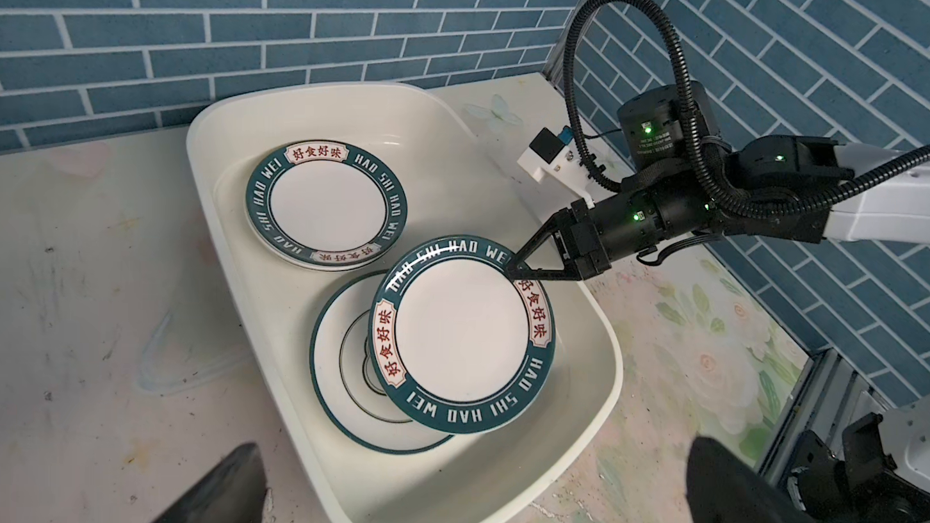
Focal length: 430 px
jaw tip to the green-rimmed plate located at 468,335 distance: 346 millimeters
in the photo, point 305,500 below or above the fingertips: below
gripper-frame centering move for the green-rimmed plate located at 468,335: left: 1 millimeter, down: 212 millimeters
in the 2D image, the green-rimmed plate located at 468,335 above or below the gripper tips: above
